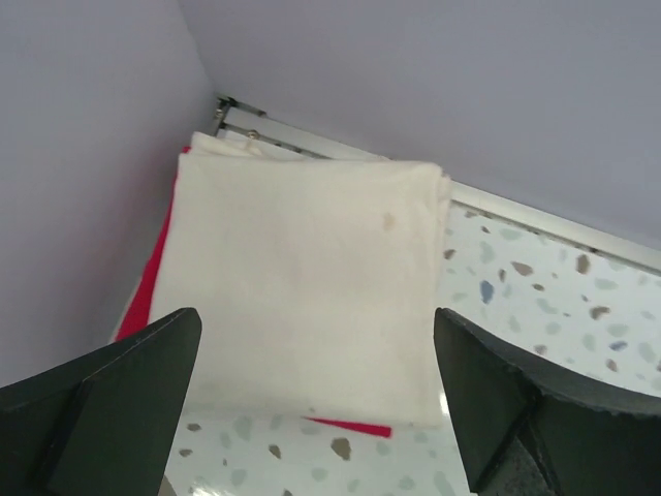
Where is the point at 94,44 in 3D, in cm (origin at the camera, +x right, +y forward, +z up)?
(-15.7, 25.7, 13.3)

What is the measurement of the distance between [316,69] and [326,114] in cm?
5.9

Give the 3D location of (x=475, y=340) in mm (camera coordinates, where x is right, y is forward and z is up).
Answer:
(37, 109, -24)

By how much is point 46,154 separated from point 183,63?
6.24 inches

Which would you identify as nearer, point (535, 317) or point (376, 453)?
point (376, 453)

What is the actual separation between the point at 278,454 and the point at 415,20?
1.120ft

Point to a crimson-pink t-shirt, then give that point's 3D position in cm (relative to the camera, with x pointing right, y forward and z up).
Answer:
(150, 279), at (-15.2, 32.6, -2.3)

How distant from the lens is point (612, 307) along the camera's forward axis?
14.96 inches

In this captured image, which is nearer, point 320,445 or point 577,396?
point 577,396

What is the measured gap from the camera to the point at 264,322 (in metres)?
0.314

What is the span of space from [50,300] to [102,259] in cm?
5.5

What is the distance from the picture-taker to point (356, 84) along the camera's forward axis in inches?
13.16

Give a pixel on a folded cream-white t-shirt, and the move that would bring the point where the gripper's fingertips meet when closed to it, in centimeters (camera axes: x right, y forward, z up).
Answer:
(300,279), offset (-2.2, 17.8, 0.2)

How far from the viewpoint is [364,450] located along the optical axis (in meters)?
0.338

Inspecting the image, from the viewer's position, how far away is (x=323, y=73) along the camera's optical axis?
338 mm

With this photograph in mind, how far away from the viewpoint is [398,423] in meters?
0.307

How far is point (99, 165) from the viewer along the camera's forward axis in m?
0.299

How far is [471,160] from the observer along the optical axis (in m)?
0.374

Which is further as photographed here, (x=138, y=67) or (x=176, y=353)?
(x=138, y=67)
